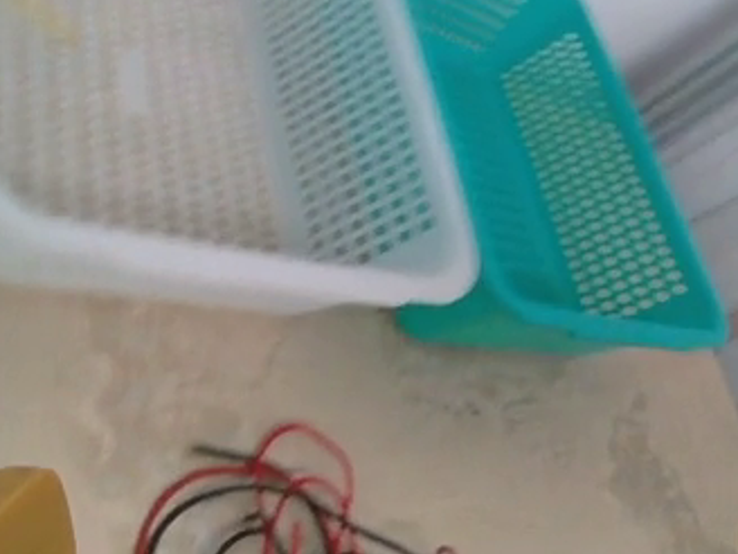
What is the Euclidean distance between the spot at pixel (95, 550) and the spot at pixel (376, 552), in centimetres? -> About 15.3 centimetres apart.
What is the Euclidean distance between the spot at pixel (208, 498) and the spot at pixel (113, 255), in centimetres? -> About 15.2 centimetres apart.
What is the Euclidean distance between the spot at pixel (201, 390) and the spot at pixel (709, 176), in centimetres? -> About 68.3 centimetres apart.
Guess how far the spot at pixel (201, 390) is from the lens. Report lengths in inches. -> I'd estimate 17.4 inches.
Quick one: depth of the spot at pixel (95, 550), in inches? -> It's roughly 14.7 inches from the lens.
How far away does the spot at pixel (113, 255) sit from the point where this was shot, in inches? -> Maybe 12.3 inches.
